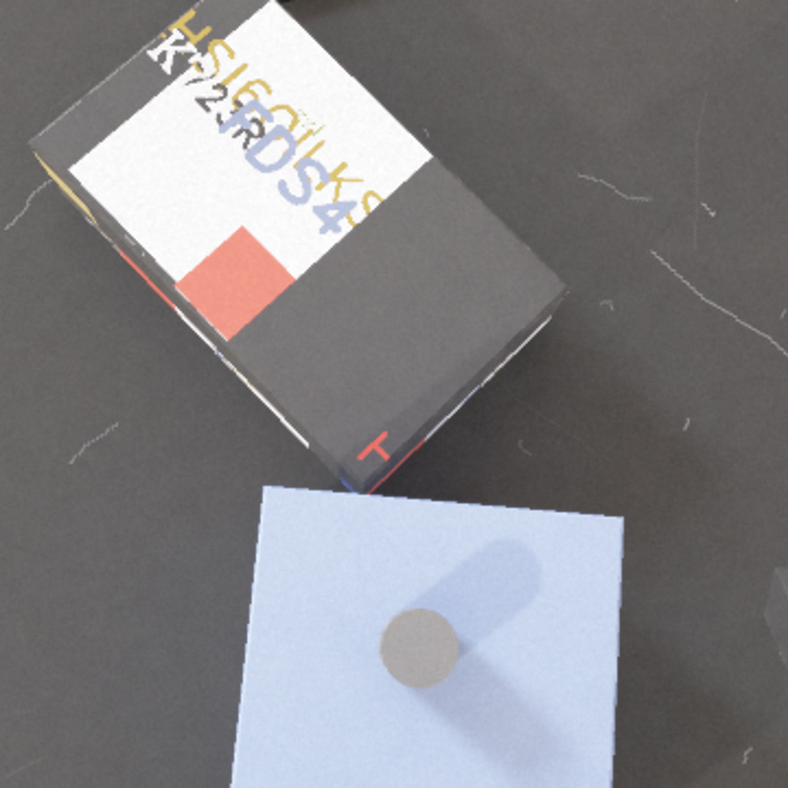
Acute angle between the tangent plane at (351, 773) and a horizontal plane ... 0°
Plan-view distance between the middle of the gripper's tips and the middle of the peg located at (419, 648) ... 1.6 centimetres
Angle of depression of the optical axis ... 79°
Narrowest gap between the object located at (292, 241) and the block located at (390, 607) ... 0.5 centimetres
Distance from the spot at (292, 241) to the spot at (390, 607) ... 7.9 centimetres
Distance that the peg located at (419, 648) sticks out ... 1.1 centimetres
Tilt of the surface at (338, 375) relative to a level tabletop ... 0°
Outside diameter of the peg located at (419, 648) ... 1.0 centimetres
